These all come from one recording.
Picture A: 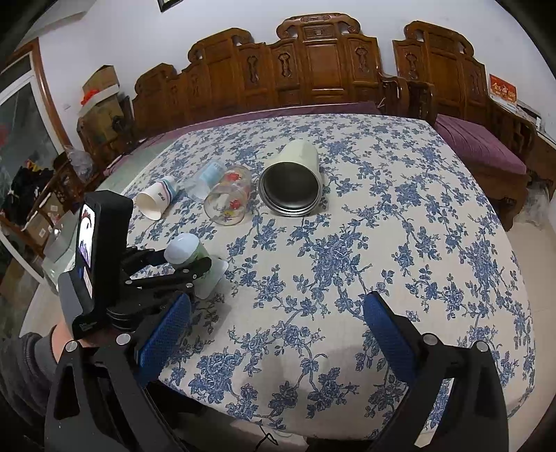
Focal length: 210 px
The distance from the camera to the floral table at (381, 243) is 26.0 centimeters.
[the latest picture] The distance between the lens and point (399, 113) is 60.8 centimeters.
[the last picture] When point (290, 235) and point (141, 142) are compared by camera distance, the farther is point (141, 142).
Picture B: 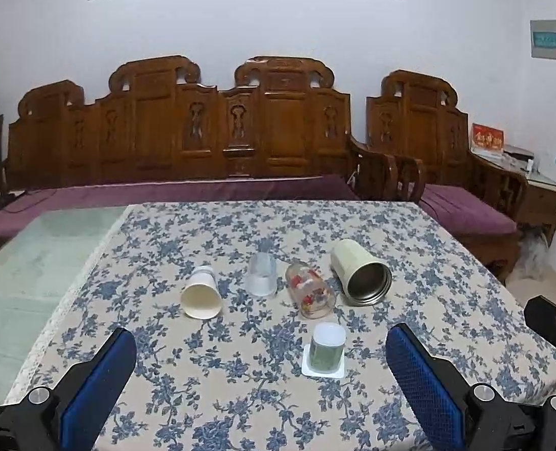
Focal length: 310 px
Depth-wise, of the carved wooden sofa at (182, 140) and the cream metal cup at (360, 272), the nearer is the cream metal cup.
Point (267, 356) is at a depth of 43.7 centimeters.
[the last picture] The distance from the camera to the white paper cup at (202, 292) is 49.0 centimeters.
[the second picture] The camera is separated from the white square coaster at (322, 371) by 40.5 centimeters.
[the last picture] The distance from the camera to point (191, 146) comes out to 155.5 centimeters.
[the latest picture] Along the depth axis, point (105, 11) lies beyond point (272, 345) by 80.6 centimeters.
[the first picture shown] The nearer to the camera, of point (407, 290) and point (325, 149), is point (407, 290).
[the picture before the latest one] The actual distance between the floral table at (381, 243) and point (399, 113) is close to 66.1 centimeters.
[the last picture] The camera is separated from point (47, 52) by 129.2 centimeters.
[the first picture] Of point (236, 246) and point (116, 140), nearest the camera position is point (236, 246).
